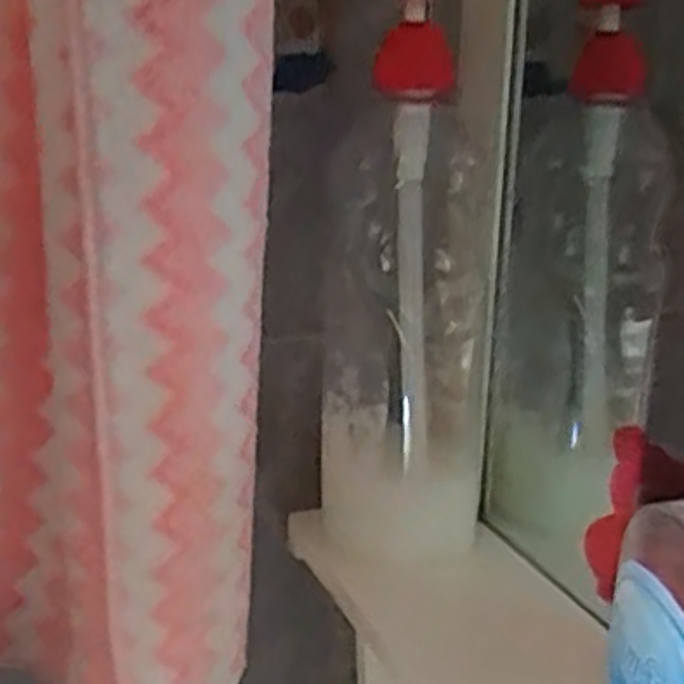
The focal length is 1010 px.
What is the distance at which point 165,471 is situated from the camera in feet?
1.29

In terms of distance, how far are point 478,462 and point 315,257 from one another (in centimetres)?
14.3

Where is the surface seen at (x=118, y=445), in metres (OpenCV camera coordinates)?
(-0.084, 0.039, 0.380)

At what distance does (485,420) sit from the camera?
54.0 cm

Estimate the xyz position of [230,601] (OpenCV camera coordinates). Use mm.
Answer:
(-48, 112, 434)

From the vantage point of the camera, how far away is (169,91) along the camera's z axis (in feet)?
1.17

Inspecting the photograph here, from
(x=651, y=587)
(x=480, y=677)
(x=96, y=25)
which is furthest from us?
(x=480, y=677)

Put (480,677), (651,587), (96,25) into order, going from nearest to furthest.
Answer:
1. (651,587)
2. (96,25)
3. (480,677)

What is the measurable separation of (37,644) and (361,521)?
15.9 centimetres

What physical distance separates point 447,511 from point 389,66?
22.6cm

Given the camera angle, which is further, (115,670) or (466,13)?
(466,13)

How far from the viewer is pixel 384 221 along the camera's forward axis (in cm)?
48.9

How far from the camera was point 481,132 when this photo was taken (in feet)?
1.74

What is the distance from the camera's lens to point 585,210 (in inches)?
20.56

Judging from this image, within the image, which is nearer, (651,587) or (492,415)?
(651,587)

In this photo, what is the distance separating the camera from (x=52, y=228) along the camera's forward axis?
0.37 metres

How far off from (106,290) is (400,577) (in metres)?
0.21

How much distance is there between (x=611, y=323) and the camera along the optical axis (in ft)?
1.79

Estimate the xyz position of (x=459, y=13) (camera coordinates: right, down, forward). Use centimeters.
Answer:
(6.1, -16.9, 52.6)

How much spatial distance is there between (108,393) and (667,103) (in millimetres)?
432

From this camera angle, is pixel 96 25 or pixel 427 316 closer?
pixel 96 25

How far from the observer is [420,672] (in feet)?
1.39

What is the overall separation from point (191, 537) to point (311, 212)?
216 millimetres
